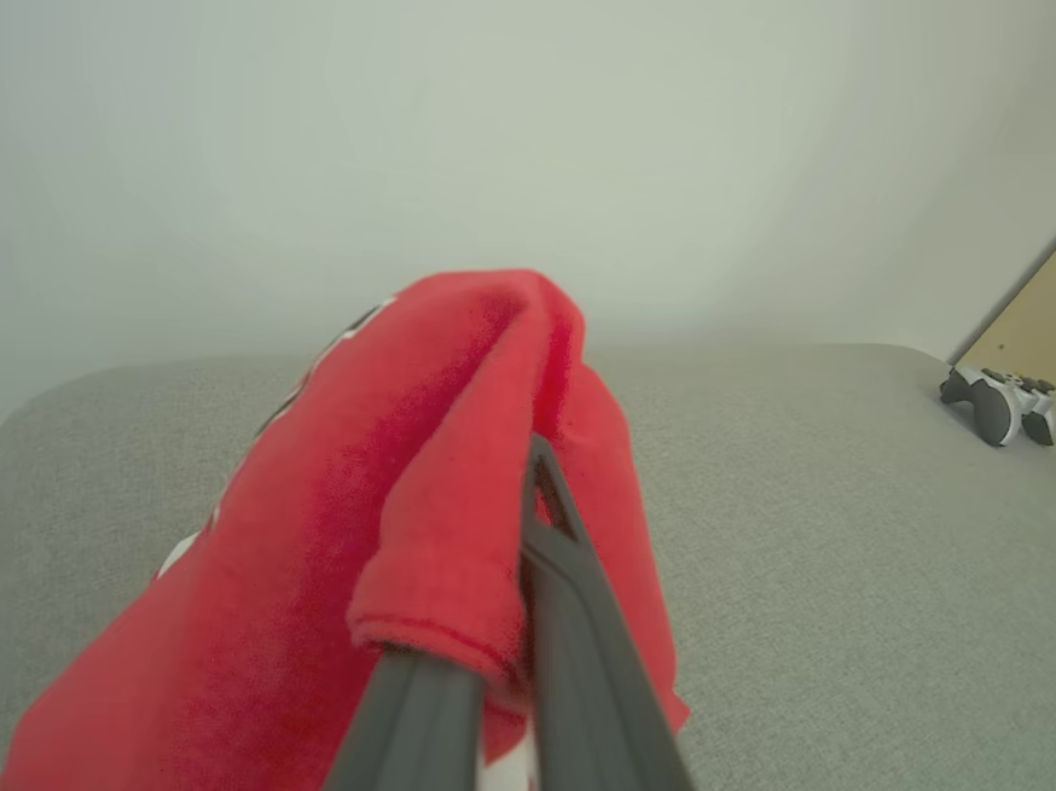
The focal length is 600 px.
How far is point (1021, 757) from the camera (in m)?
0.344
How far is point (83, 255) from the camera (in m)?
0.564
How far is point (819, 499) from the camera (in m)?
0.469
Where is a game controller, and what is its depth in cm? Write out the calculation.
Location: (998, 403)
Endpoints: (940, 401), (1054, 416)
Apparent size = sqrt((1054 - 940)^2 + (416 - 401)^2) = 115 px
True size ≈ 11.5 cm
Depth = focal length * true size / apparent size = 600 * 11.5 / 115 = 60.0 cm
